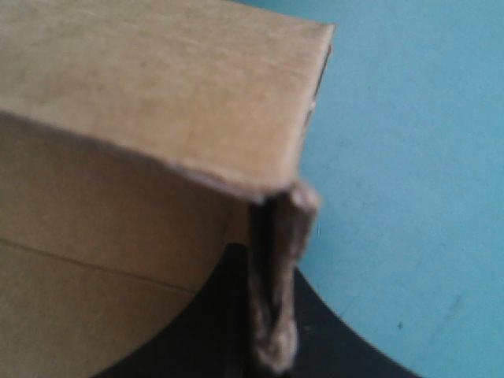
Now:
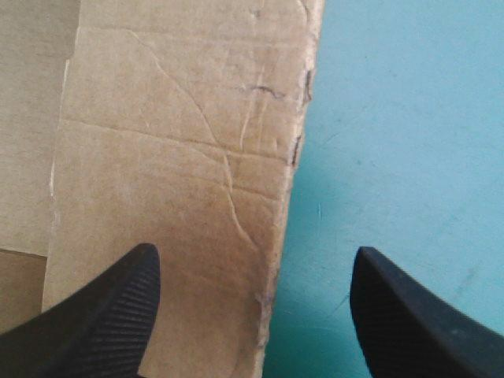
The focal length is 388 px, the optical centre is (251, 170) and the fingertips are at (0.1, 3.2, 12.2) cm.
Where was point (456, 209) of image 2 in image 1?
[445, 236]
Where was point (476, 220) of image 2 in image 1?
[463, 249]
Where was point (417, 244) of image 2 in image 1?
[408, 267]
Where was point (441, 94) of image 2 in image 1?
[434, 127]
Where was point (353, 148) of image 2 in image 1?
[353, 171]
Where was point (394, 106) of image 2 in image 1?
[392, 135]
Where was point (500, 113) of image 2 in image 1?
[487, 148]
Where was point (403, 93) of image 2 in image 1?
[400, 123]
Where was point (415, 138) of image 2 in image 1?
[409, 165]
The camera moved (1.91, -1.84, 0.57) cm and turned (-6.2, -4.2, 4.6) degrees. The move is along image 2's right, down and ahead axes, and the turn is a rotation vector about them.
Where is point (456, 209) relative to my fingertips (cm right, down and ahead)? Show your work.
Same point in image 1: (445, 236)
Lens distortion: small
With the camera's turn undone = (445, 236) rotated by (6.2, 4.2, -4.6) degrees = (483, 178)
Parallax in y = 178 - 209 = -31 px
Pixels from centre = 178 - 170 = 8 px
Depth = (focal length * move down - pixels from centre * move ahead) / parallax = (388 * (-1.84) - 8 * 0.57) / (-31) = (-713.92 - 4.56) / (-31) = -718.48 / (-31) = 23.2 cm
Right of the camera ≈ 12.1 cm
Down from the camera ≈ 2.3 cm
From the fingertips = (right, down, depth) - fingertips = (12.1, 2.3, 23.2) - (0.1, 3.2, 12.2) = (12.0, -0.9, 11.0) cm
If I closed now, would that point be between the fingertips? no
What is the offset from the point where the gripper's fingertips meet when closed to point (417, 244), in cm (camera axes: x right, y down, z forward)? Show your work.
Same point in image 1: (408, 267)
Lens distortion: small
With the camera's turn undone = (408, 267) rotated by (6.2, 4.2, -4.6) degrees = (444, 212)
Parallax in y = 212 - 244 = -32 px
Pixels from centre = 212 - 170 = 42 px
Depth = (focal length * move down - pixels from centre * move ahead) / parallax = (388 * (-1.84) - 42 * 0.57) / (-32) = (-713.92 - 23.94) / (-32) = -737.86 / (-32) = 23.1 cm
Right of the camera = (x - centre x) * depth / focal length = (417 - 251) * 23.1 / 388 = 9.9 cm
Down from the camera = (y - centre y) * depth / focal length = (244 - 170) * 23.1 / 388 = 4.4 cm
From the fingertips = (right, down, depth) - fingertips = (9.9, 4.4, 23.1) - (0.1, 3.2, 12.2) = (9.8, 1.2, 10.9) cm
If I closed now, would that point be between the fingertips? no
